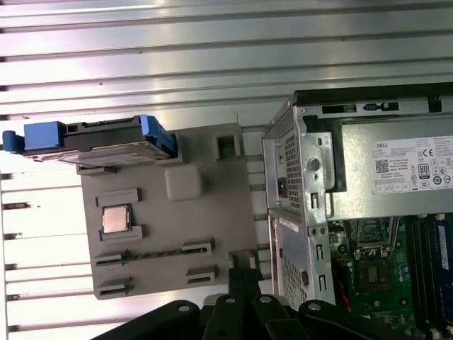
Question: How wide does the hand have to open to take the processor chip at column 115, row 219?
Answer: Around 3.3 cm.

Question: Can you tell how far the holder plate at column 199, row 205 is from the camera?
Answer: Around 37.0 cm.

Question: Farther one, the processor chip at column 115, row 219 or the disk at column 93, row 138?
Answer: The processor chip.

